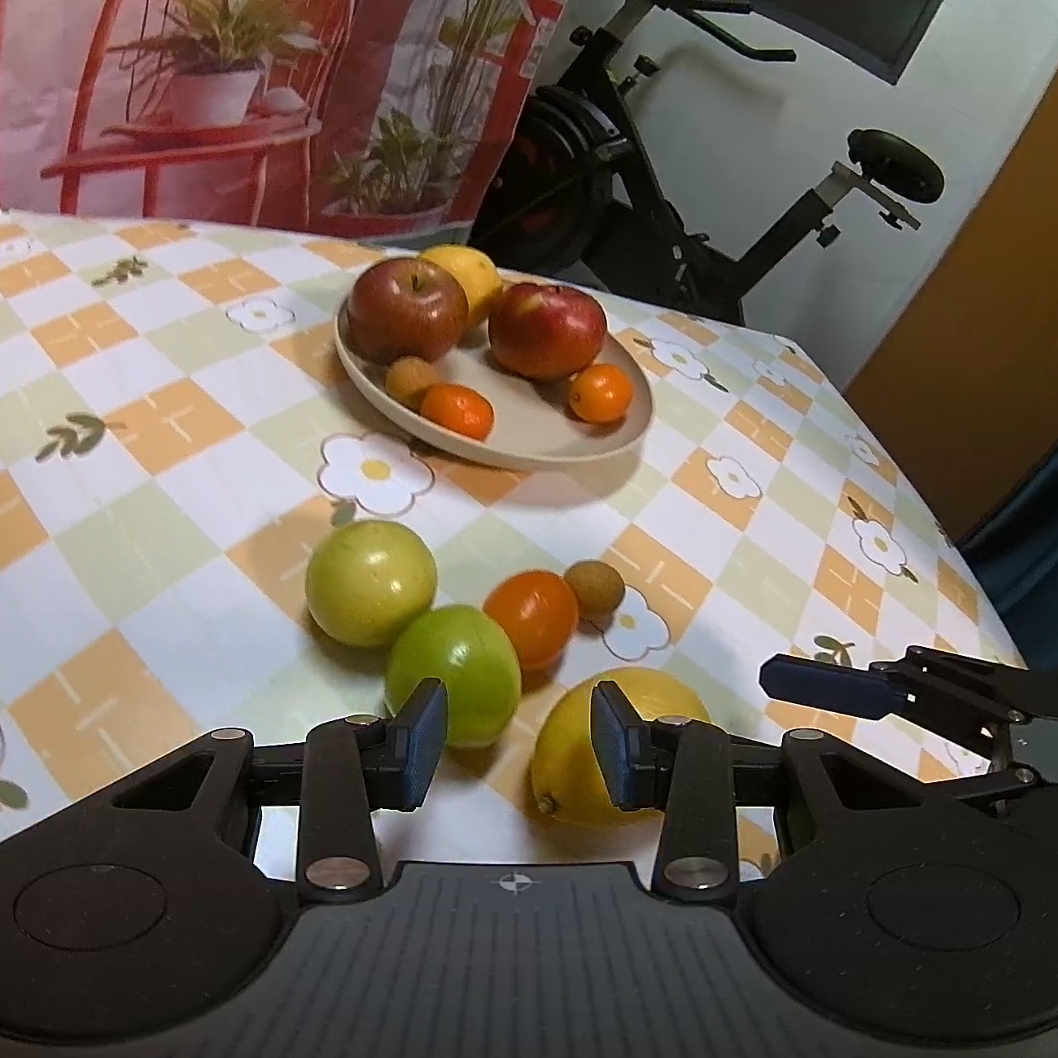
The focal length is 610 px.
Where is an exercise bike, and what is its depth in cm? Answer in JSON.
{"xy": [549, 215], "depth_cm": 124.9}
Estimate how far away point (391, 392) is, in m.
0.299
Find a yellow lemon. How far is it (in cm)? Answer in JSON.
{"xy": [468, 266], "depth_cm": 33.6}
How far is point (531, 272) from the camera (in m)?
1.371
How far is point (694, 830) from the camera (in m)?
0.070
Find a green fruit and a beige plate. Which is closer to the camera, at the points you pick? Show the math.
Green fruit: at (458, 644), depth ~ 19.0 cm
Beige plate: at (535, 435), depth ~ 33.3 cm
Depths: 19.0 < 33.3
Closer to the camera: green fruit
